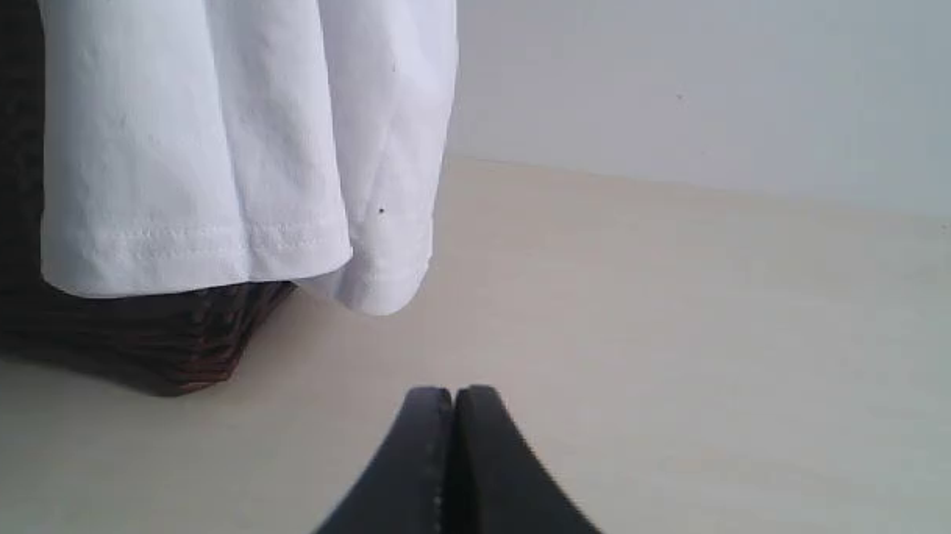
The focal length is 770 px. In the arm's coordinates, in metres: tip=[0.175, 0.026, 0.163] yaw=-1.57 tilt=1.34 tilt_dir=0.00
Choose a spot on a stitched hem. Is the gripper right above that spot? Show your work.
Stitched hem: at (188, 239)
Going straight down, the gripper lands: below the image
Offset right in the image: about -0.079 m
Offset up in the image: about 0.121 m
Image right, in the arm's axes = (cos(yaw), sin(yaw)) = (cos(-1.57), sin(-1.57)) = (0.001, -1.000)
Image up, in the arm's axes = (-sin(yaw), cos(yaw)) = (1.000, 0.001)
Move = offset right * image right + offset up * image up = -0.079 * (0.001, -1.000) + 0.121 * (1.000, 0.001) = (0.121, 0.079) m
Goal = tip + move = (0.175, 0.026) + (0.121, 0.079) = (0.296, 0.105) m
Distance to move = sqrt(0.121^2 + 0.079^2) = 0.145 m
Lined up (within 0.02 m)? 0.145 >= 0.02, so no
